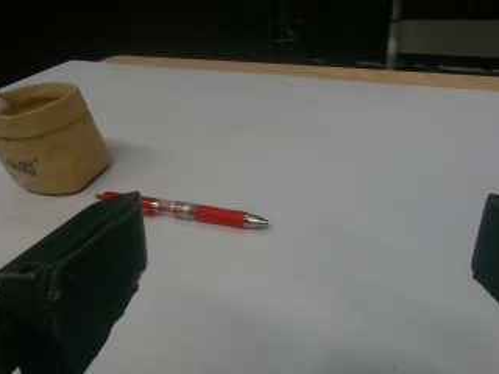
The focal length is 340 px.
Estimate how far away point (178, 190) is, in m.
0.281
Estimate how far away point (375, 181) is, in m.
0.264
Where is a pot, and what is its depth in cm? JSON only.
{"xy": [41, 139], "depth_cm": 25.7}
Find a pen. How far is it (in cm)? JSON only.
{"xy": [198, 212], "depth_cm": 24.3}
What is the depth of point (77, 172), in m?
0.283
